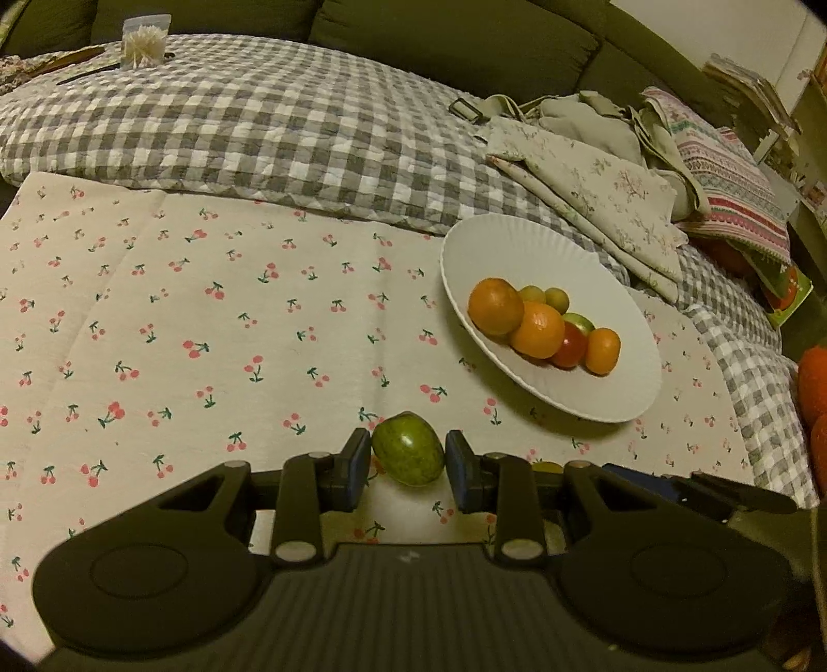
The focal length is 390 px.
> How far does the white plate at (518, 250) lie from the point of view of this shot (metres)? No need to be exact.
0.34 m
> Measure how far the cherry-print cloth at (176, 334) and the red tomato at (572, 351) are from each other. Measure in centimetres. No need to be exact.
28 cm
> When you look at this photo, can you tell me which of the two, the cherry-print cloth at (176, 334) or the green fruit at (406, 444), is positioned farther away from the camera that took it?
The cherry-print cloth
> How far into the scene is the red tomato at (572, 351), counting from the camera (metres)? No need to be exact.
0.27 m
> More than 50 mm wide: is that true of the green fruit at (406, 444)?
No
